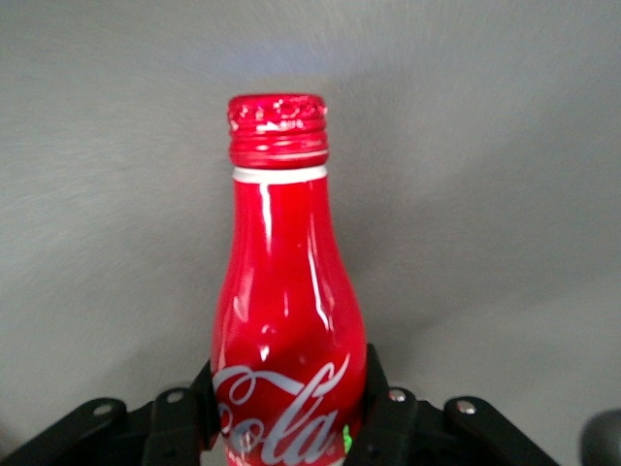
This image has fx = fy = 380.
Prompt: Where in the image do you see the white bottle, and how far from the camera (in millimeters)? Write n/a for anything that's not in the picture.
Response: n/a

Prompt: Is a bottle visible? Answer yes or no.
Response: Yes

